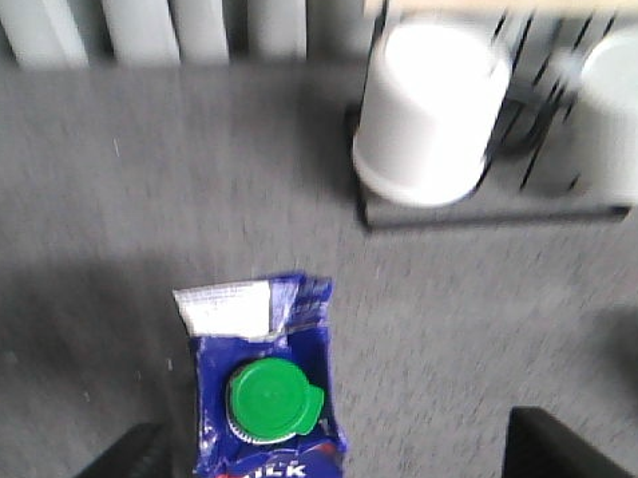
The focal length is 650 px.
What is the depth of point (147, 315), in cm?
46.9
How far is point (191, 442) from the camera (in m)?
0.43
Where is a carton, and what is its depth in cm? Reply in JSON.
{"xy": [265, 405], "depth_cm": 25.2}
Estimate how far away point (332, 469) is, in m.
0.30
